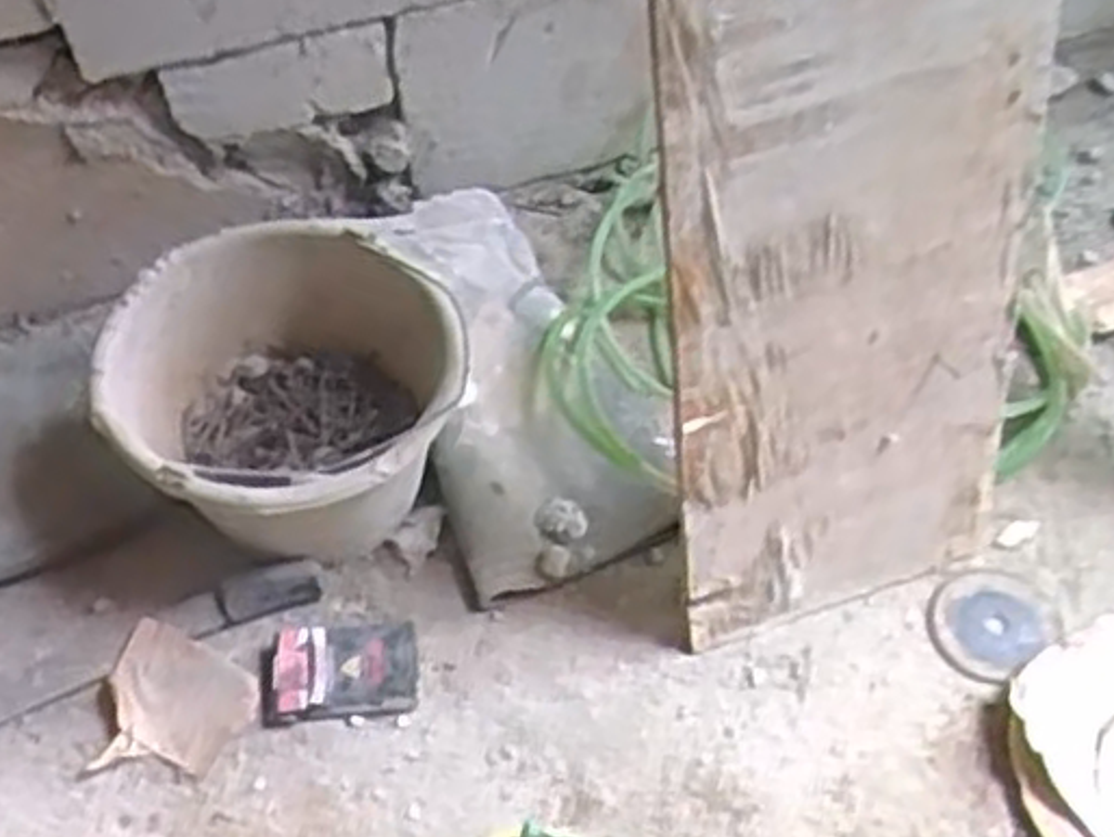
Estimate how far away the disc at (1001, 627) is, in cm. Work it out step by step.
Opposite edges: (945, 663), (1037, 583)
Physical size ≈ 8.6 cm
Size in pixels = √((1037 - 945)² + (663 - 583)²) = 122 px
Focal length ≈ 1400 px
Distance from the camera = focal length · physical size / size in pixels = 1400 · 8.6 / 122 = 98.7 cm
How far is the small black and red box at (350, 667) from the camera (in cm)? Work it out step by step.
Opposite edges: (262, 678), (418, 666)
Physical size ≈ 10.9 cm
Size in pixels = √((418 - 262)² + (678 - 666)²) = 156 px
Distance from the camera = focal length · physical size / size in pixels = 1400 · 10.9 / 156 = 97.8 cm
